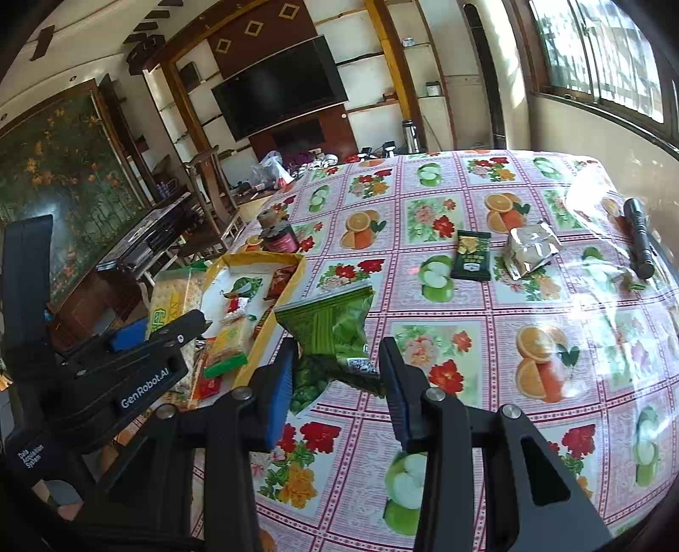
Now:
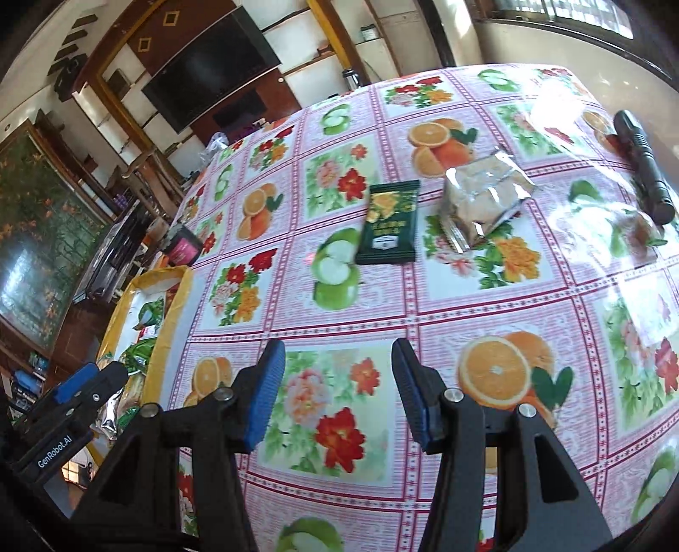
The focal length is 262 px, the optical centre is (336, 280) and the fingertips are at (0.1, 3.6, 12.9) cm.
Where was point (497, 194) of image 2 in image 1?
[540, 248]
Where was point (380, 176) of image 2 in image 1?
[464, 225]
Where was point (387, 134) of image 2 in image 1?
[470, 196]
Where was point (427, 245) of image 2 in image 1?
[495, 273]
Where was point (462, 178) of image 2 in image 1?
[520, 235]
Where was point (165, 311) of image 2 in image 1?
[274, 287]
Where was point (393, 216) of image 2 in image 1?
[475, 252]
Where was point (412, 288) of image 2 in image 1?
[488, 295]
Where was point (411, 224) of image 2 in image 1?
[487, 259]
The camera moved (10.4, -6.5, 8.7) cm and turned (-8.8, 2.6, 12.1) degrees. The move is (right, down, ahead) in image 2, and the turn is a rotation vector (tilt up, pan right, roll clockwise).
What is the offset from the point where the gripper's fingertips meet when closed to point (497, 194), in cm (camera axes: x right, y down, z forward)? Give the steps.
Match in image 1: (540, 248)
Lens distortion: too large to triangulate
Depth by eye ≈ 16.6 cm
Right of the camera ≈ 12.4 cm
Down from the camera ≈ -6.6 cm
From the fingertips = (right, down, depth) - fingertips = (12.4, -6.6, 16.6) - (0.1, 3.6, 12.9) = (12.3, -10.2, 3.7) cm
Between the fingers? no
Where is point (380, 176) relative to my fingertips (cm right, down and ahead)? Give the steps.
Match in image 1: (464, 225)
Lens distortion: too large to triangulate
Depth by eye ≈ 25.6 cm
Right of the camera ≈ 4.5 cm
Down from the camera ≈ -10.8 cm
From the fingertips = (right, down, depth) - fingertips = (4.5, -10.8, 25.6) - (0.1, 3.6, 12.9) = (4.4, -14.4, 12.7) cm
Between the fingers? no
